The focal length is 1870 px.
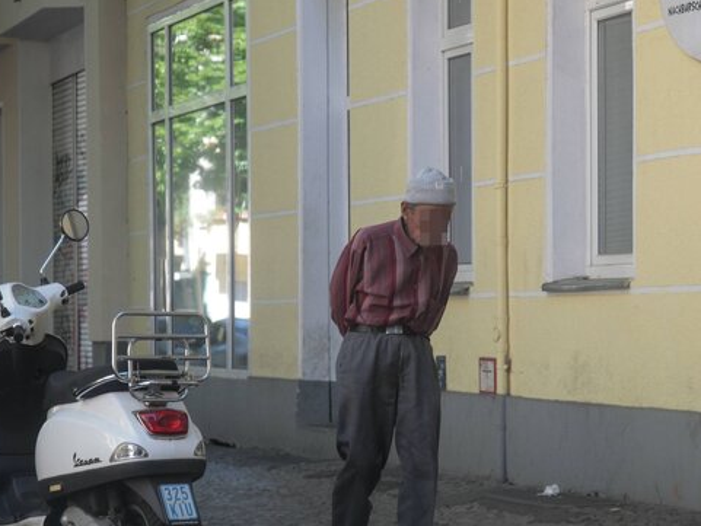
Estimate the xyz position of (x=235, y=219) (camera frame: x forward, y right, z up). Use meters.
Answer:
(16.72, -1.02, 0.39)

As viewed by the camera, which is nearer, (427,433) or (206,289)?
(427,433)

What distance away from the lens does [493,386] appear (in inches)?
477

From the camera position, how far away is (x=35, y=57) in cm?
2233

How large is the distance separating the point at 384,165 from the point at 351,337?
566 centimetres

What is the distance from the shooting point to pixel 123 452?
25.3 feet

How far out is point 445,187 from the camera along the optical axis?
809cm

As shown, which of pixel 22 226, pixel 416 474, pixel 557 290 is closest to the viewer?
pixel 416 474

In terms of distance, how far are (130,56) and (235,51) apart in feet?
8.86

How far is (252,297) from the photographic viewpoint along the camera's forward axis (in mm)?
16126

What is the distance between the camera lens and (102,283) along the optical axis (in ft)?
62.4

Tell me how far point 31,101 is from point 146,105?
3992 millimetres

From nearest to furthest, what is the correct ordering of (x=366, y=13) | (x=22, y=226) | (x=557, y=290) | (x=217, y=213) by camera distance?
(x=557, y=290), (x=366, y=13), (x=217, y=213), (x=22, y=226)

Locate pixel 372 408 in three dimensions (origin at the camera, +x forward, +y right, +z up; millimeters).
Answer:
(8065, 94, -629)

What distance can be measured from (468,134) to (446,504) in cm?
295

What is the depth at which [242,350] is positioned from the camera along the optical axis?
1647 cm

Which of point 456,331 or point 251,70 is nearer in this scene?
point 456,331

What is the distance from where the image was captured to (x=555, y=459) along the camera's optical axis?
37.1 ft

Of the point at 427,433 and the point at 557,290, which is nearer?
the point at 427,433

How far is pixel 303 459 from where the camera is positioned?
1469 centimetres

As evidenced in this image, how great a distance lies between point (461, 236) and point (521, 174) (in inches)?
56.2

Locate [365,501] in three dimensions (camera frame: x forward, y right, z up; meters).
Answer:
(8.14, 0.06, -1.04)

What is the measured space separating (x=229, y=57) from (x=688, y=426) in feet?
25.2
